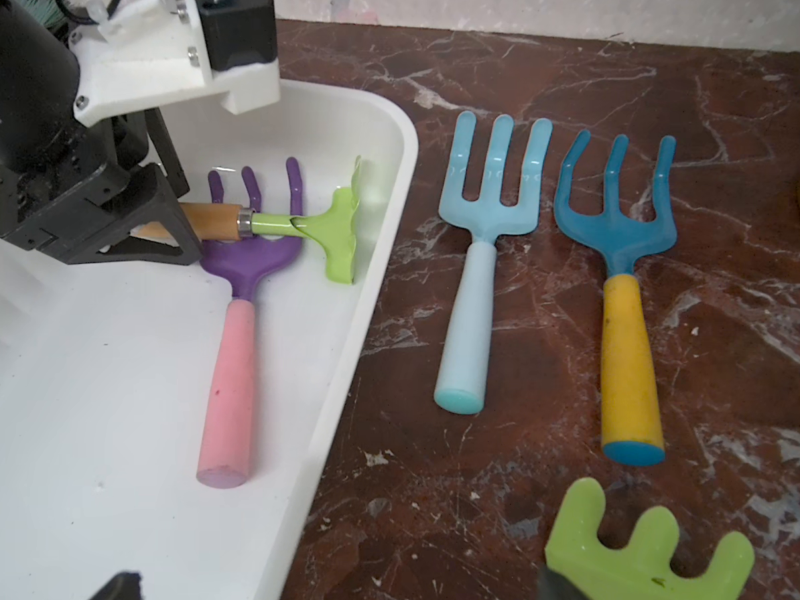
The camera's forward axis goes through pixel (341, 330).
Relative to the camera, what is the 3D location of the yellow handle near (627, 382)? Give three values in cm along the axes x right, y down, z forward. (14.7, 2.3, 22.6)
